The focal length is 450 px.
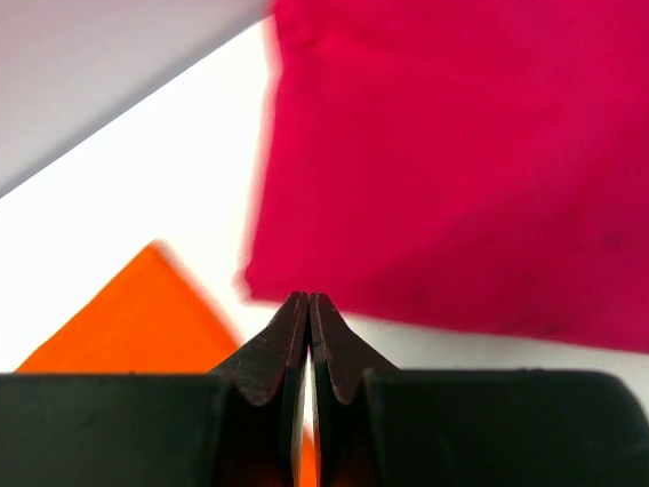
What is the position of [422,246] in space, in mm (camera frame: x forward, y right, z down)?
(227, 49, 1)

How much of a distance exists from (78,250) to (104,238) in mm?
20

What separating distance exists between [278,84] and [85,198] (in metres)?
0.150

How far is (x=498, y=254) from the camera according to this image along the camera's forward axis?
221 mm

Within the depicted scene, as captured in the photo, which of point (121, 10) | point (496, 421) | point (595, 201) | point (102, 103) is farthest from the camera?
point (102, 103)

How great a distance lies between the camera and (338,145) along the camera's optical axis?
0.242 meters

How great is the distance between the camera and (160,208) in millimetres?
281

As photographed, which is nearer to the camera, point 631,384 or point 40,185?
point 631,384

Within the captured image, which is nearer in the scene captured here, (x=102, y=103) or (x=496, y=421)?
(x=496, y=421)

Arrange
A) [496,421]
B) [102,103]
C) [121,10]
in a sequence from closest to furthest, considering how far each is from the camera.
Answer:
[496,421] → [121,10] → [102,103]

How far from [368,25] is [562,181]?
0.130 metres

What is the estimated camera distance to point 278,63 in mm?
255

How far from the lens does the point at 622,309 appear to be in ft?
0.691

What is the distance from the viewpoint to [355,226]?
0.233 metres

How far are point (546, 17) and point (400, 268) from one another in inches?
5.87

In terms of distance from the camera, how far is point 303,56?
0.835 feet

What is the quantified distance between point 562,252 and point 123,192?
0.841 feet

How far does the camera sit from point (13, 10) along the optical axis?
21.0 centimetres

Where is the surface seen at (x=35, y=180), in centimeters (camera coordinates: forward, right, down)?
(29.8, -19.7, -4.3)

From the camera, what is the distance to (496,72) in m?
0.234

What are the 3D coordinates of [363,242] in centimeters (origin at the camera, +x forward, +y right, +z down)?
(23.1, 2.0, 0.0)

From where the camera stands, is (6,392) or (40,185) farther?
(40,185)

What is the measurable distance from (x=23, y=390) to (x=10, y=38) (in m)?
0.261
